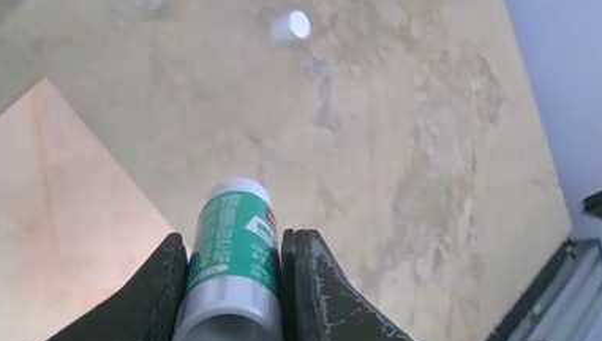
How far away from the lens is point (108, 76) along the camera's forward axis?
370 mm

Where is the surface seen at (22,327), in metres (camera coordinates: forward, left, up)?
(0.318, 0.130, -0.073)

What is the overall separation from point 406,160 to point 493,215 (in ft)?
0.477

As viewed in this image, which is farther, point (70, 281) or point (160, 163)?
point (160, 163)

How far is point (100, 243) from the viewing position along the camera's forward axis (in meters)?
0.353

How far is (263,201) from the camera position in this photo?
16.2 centimetres

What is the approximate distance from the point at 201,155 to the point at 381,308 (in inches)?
7.84

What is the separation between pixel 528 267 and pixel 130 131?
48.1 cm

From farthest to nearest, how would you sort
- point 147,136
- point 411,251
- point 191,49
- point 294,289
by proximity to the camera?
point 411,251 > point 191,49 > point 147,136 > point 294,289

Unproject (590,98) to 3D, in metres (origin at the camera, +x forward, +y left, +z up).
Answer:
(0.765, -0.325, 0.082)

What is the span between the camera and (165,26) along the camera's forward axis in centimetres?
40.2

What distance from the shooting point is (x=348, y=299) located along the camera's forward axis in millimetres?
103

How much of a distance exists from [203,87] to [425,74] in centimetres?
26.1

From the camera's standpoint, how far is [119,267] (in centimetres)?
35.9

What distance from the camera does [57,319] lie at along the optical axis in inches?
13.02

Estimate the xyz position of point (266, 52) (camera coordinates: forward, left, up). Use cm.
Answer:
(46.4, 2.4, 8.1)

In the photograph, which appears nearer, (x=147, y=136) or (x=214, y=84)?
(x=147, y=136)

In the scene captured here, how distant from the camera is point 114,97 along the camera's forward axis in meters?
0.372

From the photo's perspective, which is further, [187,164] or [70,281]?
[187,164]

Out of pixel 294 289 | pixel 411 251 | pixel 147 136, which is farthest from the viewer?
pixel 411 251

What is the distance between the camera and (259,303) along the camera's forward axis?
0.369 ft

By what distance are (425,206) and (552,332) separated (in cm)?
24.1

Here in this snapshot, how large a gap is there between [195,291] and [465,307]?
1.730 ft
